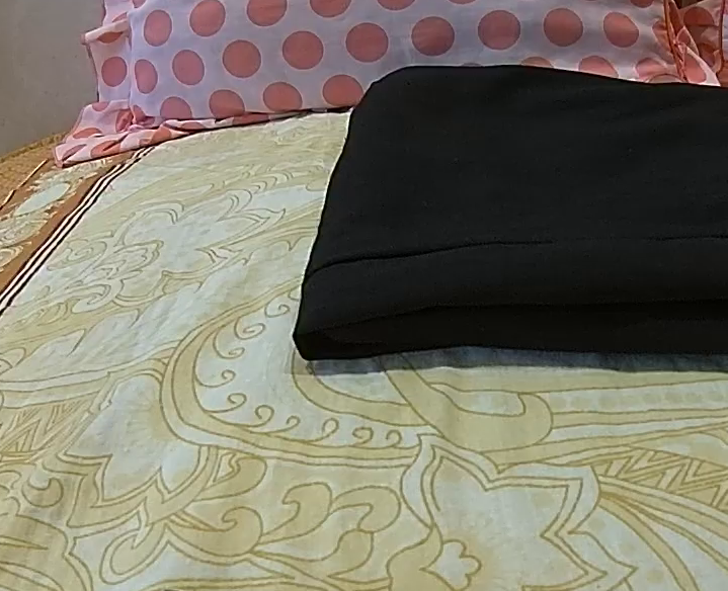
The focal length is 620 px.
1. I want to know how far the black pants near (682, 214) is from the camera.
~20.7cm.
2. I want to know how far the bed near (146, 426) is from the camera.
~16.4cm.
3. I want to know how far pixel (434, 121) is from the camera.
~28.8cm.
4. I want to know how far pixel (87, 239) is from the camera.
~29.4cm.
